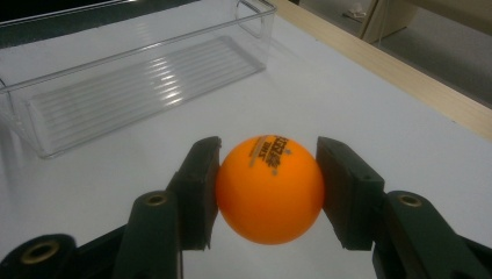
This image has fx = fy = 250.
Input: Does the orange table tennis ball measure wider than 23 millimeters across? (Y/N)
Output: Y
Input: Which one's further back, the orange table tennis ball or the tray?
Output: the tray
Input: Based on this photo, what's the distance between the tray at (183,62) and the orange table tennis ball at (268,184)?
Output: 275 millimeters
